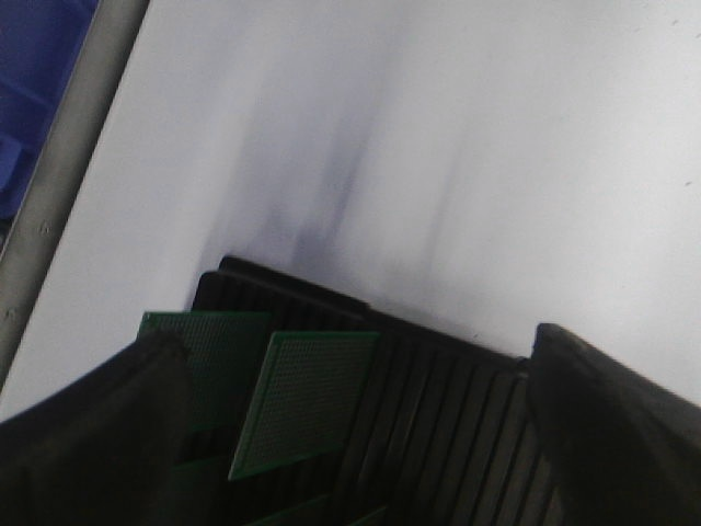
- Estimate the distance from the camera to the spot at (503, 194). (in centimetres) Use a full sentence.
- From the look of it, the spot at (503, 194) is 29.9cm from the camera.
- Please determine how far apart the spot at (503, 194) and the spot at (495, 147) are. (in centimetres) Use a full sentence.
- Between the spot at (503, 194) and the spot at (495, 147), the distance is 2.8cm.
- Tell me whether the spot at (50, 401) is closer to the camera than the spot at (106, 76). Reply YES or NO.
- YES
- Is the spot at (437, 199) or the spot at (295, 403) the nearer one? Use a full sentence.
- Of the two, the spot at (437, 199) and the spot at (295, 403), the one nearest the camera is the spot at (295, 403).
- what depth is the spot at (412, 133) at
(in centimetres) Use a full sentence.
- From the viewpoint of this photo, the spot at (412, 133) is 31.4cm away.
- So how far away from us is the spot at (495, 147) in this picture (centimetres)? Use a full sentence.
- From the viewpoint of this photo, the spot at (495, 147) is 30.3cm away.
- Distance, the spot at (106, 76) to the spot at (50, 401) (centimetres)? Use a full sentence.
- The direct distance between the spot at (106, 76) and the spot at (50, 401) works out to 32.2cm.
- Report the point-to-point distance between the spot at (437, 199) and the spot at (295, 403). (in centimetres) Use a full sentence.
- From the spot at (437, 199) to the spot at (295, 403) it is 14.2cm.
